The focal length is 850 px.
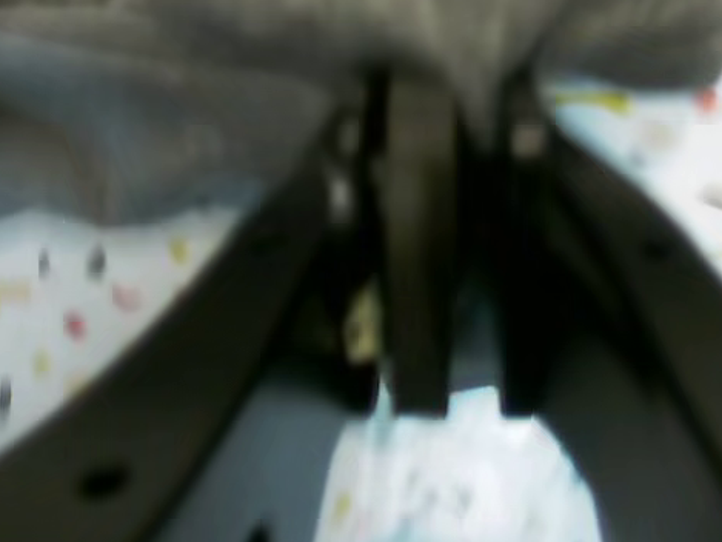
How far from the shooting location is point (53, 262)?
0.336 metres

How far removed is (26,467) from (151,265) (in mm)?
268

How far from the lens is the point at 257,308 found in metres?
0.080

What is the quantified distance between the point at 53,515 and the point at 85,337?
29.3cm

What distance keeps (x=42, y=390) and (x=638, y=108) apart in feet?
0.819

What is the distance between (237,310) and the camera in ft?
0.263

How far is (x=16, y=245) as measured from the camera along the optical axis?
33.7cm

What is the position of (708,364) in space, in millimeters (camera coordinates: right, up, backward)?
(29, -8, -67)

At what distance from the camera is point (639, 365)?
2.82 inches

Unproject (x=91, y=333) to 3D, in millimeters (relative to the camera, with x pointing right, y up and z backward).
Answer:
(-101, -22, -339)

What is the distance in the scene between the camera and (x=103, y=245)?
0.330m

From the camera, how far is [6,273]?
0.340 metres

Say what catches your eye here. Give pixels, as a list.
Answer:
- t-shirt (88,19)

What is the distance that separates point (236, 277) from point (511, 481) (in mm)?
260

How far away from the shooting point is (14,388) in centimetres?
35.2
